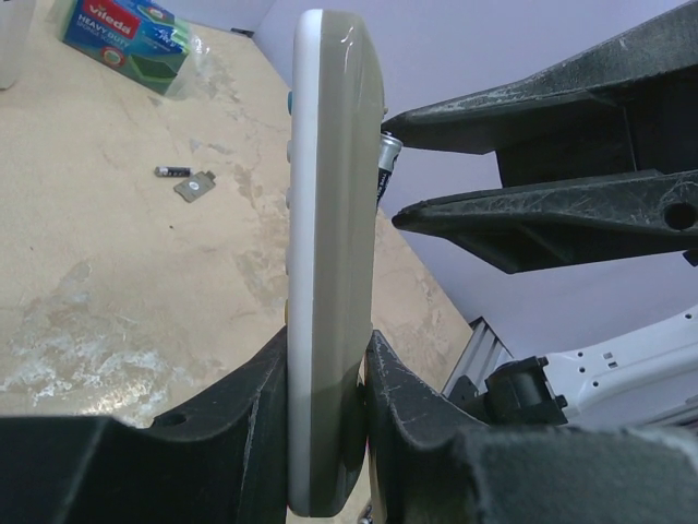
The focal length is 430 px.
Of the pair point <244, 456> and point <473, 167>, the one farther out is point <473, 167>.
Of the pair point <426, 259> and point <552, 35>, the one farther out is point <426, 259>.
Of the pair point <632, 251> and point <680, 354>, the one farther out is point <680, 354>.
Point <479, 358> sits 28.5 in from the camera.
